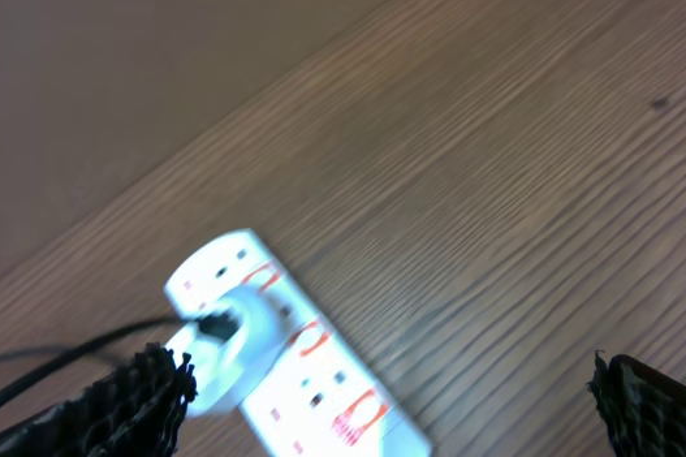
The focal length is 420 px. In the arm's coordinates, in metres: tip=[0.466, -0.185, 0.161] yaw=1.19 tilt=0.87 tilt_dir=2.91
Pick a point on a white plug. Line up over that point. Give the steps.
White plug: at (232, 361)
Spot straight below the gripper: (453, 400)
Error right in the picture ≈ -0.112 m
Error up in the picture ≈ 0.018 m
Picture right, in the arm's axes = (cos(yaw), sin(yaw)) = (cos(1.19), sin(1.19)) = (0.372, 0.928)
Picture up, in the arm's axes = (-sin(yaw), cos(yaw)) = (-0.928, 0.372)
Move = error right × picture right + error up × picture up = -0.112 × (0.372, 0.928) + 0.018 × (-0.928, 0.372) = (-0.058, -0.097) m
Goal = tip + move = (0.466, -0.185) + (-0.058, -0.097) = (0.408, -0.282) m
Distance to move = √((-0.058)² + (-0.097)²) = 0.113 m
Lined up before the move (within 0.02 m)? 0.113 ≥ 0.02, so no
